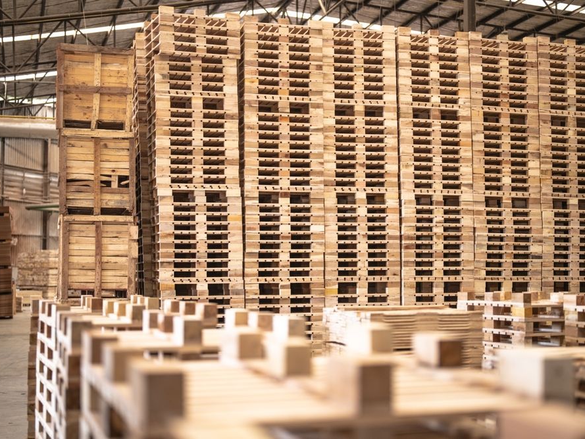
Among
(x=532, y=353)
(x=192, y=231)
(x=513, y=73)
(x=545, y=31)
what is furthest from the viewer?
(x=545, y=31)

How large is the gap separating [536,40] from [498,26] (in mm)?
12581

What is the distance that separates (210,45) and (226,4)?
13.7 m

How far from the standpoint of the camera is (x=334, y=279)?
10082 mm

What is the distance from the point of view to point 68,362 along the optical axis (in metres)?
3.55

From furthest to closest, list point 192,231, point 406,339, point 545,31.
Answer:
1. point 545,31
2. point 192,231
3. point 406,339

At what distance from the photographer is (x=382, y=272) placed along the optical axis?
34.1 ft

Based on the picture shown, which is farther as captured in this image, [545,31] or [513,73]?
[545,31]

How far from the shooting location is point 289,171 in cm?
1005

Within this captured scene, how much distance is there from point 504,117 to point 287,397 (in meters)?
9.51

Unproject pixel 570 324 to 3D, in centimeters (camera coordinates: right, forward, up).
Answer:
(278, 747, -105)

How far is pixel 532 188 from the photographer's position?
11.1 m

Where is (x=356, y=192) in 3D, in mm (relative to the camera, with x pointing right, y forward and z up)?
(887, 10275, 371)

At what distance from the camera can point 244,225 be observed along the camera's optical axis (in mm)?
9958

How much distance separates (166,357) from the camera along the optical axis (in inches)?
141

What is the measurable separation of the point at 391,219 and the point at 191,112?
122 inches

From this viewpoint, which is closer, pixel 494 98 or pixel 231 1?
pixel 494 98

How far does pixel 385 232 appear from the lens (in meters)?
10.3

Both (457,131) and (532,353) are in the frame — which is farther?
(457,131)

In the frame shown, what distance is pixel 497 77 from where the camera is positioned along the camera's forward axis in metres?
11.2

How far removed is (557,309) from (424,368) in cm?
525

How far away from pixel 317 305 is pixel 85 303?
12.1 feet

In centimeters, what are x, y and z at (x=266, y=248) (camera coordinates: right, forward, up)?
(-36, 1021, -40)
